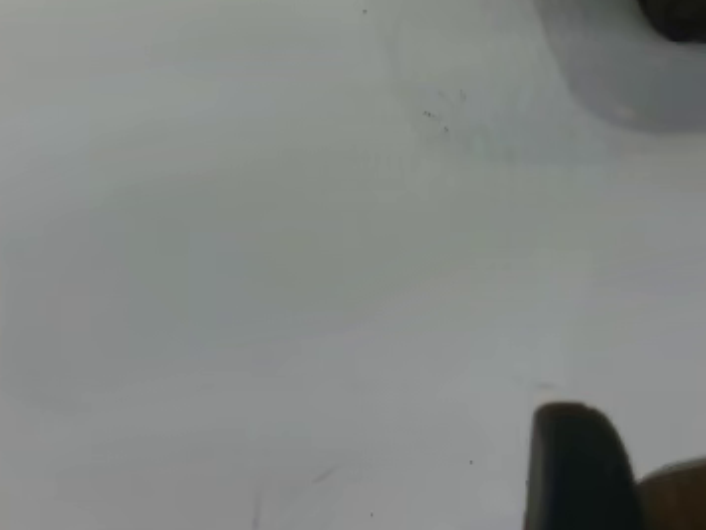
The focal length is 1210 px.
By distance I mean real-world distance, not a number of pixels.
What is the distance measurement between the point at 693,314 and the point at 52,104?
0.785ft

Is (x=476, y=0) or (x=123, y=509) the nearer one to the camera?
(x=123, y=509)

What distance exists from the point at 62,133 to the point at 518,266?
0.555 ft

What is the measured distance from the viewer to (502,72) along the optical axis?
1.500ft

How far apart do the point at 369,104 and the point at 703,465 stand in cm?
17.2

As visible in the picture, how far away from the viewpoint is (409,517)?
38.5 centimetres

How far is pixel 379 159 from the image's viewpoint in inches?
17.26

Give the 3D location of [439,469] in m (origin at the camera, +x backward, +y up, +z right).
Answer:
(-0.392, -0.065, 0.028)

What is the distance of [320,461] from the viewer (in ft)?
1.280

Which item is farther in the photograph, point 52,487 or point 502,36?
point 502,36

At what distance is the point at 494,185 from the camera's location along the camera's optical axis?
1.433 feet

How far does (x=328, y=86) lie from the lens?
450 mm

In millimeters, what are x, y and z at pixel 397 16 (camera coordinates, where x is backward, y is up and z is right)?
(-465, 96, 17)

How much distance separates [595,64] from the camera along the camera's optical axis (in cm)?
46.2

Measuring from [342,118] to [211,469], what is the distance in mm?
138

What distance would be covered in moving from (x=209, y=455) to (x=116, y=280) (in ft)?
0.227

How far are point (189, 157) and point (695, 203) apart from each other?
0.183 meters

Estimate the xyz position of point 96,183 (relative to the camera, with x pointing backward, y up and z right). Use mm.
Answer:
(-428, 29, -90)

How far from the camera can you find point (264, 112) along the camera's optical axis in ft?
1.457

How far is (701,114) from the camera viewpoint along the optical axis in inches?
17.92

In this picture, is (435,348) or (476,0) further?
(476,0)
